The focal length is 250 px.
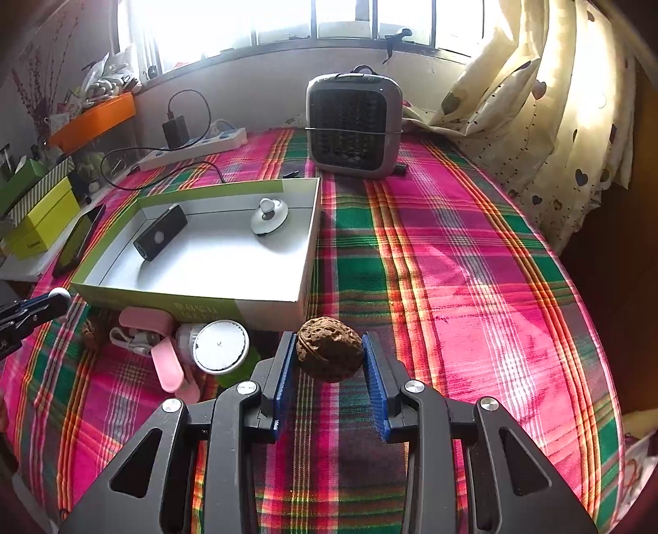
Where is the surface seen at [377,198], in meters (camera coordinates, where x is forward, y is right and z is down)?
(0.269, 0.056, -0.086)

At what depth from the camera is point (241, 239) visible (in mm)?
226

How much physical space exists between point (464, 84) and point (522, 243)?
363 mm

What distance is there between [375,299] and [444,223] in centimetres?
12.9

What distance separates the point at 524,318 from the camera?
0.157 m

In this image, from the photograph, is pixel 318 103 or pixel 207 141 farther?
pixel 207 141

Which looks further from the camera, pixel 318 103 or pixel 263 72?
pixel 263 72

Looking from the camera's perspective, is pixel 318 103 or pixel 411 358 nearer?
pixel 411 358

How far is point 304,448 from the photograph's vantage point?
0.371 feet

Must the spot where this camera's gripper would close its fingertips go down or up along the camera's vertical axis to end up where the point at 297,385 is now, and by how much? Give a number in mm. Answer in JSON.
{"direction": "down", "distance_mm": 28}

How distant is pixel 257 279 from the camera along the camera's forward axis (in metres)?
0.193

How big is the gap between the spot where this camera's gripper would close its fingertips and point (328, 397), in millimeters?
34

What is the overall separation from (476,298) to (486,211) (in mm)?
148

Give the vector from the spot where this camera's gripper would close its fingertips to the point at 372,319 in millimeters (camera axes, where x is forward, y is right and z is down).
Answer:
(38, 30, -7)

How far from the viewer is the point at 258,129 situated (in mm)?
529

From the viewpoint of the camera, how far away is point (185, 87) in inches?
16.99

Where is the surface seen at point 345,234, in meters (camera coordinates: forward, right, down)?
(0.228, 0.017, -0.038)

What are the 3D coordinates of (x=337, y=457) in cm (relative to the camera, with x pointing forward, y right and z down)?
(10.9, 0.6, 9.7)

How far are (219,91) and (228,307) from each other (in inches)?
23.50

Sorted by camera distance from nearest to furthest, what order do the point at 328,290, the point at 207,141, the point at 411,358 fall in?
the point at 411,358, the point at 328,290, the point at 207,141

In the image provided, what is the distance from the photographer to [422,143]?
16.64 inches

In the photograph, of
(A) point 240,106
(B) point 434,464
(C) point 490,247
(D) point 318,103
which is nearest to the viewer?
(B) point 434,464

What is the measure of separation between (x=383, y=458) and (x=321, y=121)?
1.059 ft

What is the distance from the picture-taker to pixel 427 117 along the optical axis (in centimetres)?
42.4

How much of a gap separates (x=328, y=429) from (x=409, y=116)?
0.538m

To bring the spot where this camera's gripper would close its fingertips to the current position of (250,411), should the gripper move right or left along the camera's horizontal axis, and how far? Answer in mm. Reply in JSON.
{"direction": "left", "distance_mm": 26}

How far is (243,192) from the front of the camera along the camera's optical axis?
243 mm
